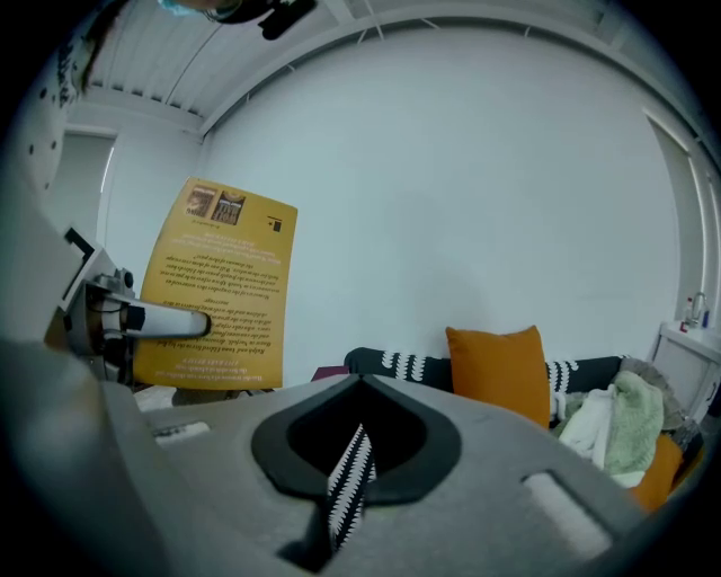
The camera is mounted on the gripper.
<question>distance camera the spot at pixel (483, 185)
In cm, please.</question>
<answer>Its depth is about 50.2 centimeters.</answer>
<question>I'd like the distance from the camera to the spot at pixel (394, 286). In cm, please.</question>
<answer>The spot at pixel (394, 286) sits about 68.0 centimeters away.</answer>
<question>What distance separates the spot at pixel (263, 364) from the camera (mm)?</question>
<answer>Its depth is about 177 millimeters.</answer>
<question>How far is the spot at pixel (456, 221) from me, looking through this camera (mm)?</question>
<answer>That's 563 millimeters.</answer>
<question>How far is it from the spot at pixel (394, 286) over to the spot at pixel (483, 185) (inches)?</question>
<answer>Looks like 21.0 inches.</answer>
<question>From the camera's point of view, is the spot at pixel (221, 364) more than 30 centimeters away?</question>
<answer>no</answer>
